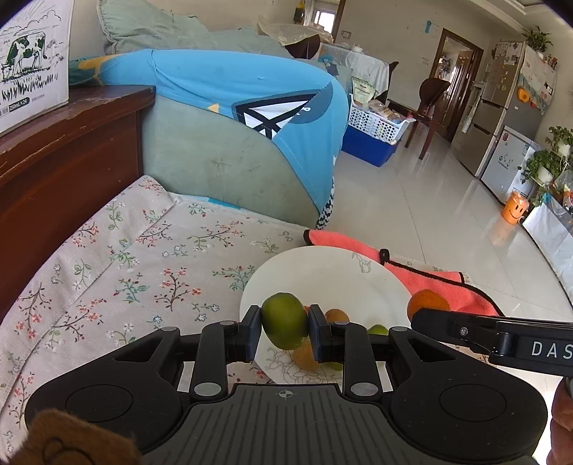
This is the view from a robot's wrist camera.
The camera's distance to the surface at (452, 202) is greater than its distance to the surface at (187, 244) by 50.2 inches.
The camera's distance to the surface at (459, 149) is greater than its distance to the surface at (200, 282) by 102.5 inches.
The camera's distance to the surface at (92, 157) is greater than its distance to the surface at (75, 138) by 2.3 inches.
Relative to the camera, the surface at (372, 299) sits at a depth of 12.4 inches.
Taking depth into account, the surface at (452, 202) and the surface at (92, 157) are 77.7 inches apart.
